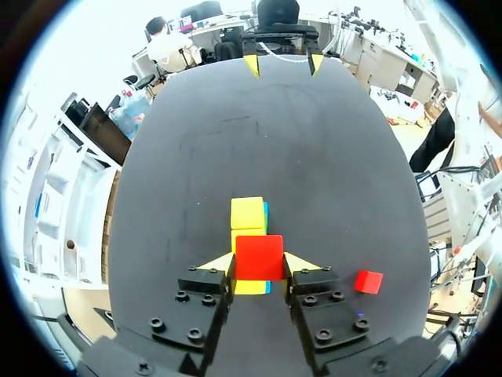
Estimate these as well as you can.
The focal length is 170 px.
Is the width of the red cube above 6 centimeters? Yes or no? no
Depth to the red cube, please. (in centimeters) 9.9
